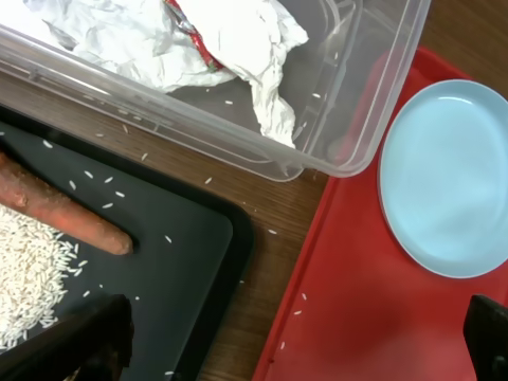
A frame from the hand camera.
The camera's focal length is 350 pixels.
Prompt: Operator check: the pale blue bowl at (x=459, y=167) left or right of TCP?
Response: The pale blue bowl at (x=459, y=167)? right.

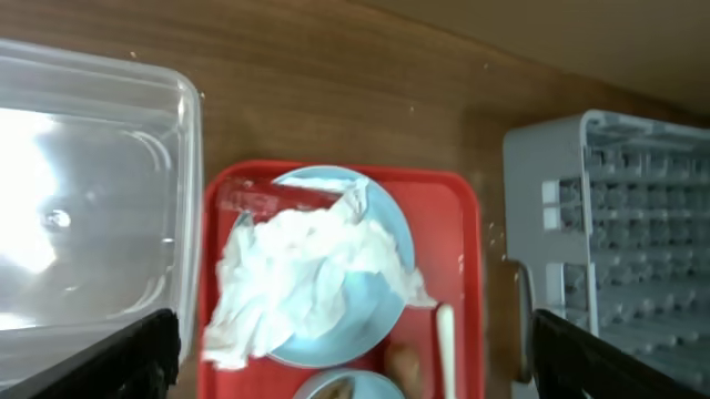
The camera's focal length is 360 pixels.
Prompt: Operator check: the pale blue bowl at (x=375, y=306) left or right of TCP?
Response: The pale blue bowl at (x=375, y=306)? right.

